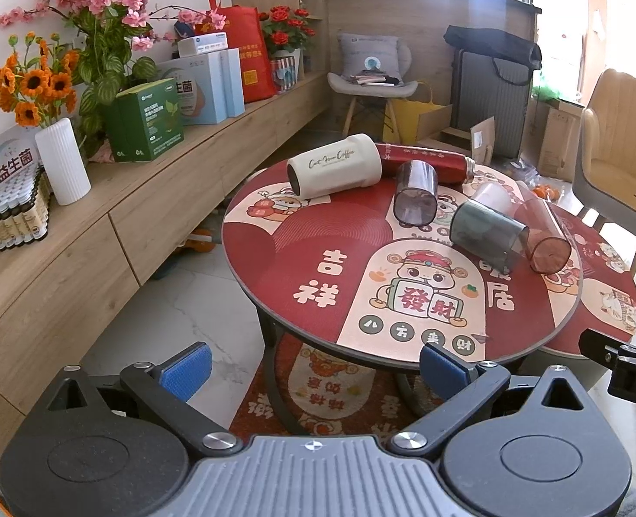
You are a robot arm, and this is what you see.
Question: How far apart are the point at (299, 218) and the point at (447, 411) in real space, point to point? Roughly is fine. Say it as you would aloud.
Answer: forty-one centimetres

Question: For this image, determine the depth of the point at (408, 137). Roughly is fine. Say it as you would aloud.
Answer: one hundred sixty centimetres

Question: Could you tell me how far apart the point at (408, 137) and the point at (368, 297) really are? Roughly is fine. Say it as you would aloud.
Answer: one hundred fifty centimetres

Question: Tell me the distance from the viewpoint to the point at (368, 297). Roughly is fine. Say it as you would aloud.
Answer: thirty-four centimetres

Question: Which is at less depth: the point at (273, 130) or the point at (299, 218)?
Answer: the point at (299, 218)

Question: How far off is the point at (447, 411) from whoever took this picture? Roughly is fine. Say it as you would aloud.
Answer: seven centimetres

